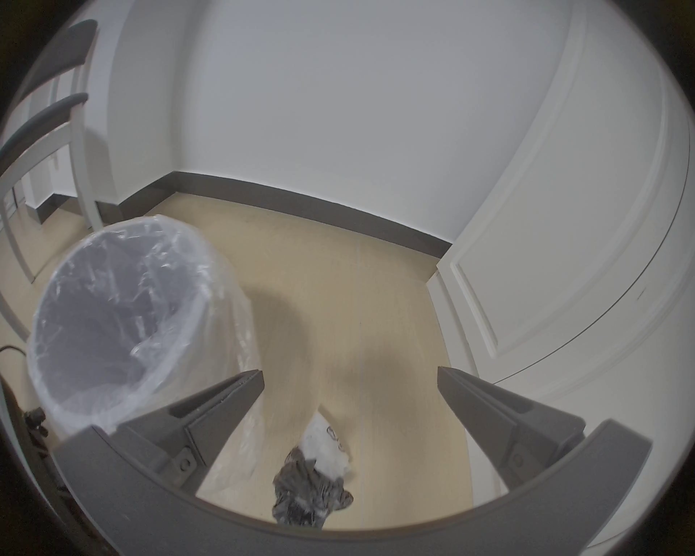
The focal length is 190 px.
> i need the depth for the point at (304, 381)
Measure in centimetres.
Close to 32.1 centimetres.
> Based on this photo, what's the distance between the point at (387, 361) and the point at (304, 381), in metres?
That's roughly 0.191 metres.
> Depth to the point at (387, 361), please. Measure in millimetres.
Maybe 402 millimetres.
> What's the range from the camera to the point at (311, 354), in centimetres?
The depth is 36.3 centimetres.
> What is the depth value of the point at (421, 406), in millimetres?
Somewhere near 346 millimetres.
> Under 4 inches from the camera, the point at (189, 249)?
no
